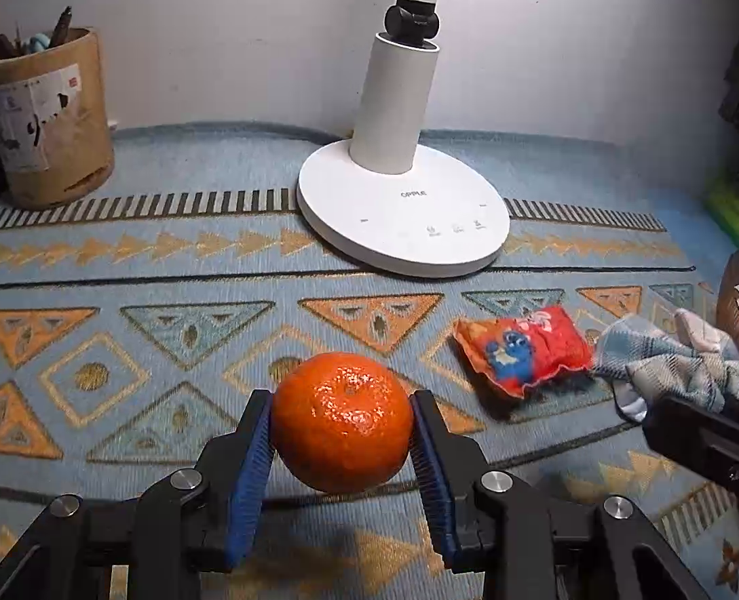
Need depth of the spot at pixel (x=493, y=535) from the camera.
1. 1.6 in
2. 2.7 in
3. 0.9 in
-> 2
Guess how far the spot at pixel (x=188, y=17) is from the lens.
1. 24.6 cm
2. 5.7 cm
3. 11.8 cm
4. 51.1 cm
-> 1
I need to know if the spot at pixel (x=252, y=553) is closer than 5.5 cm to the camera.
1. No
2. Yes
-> 1
